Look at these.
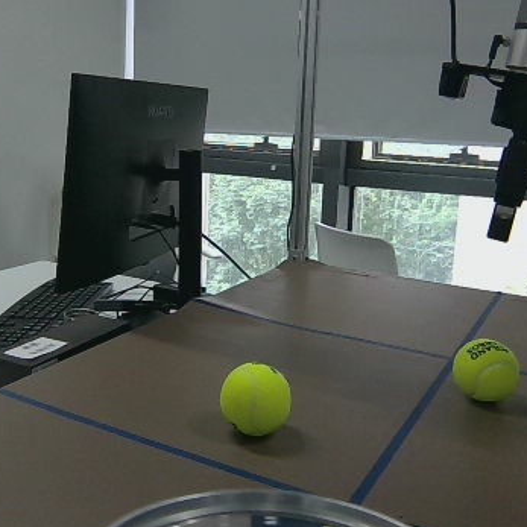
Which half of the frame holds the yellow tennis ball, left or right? Right.
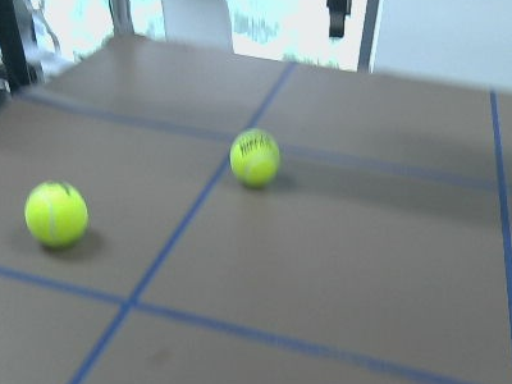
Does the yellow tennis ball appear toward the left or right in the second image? Left.
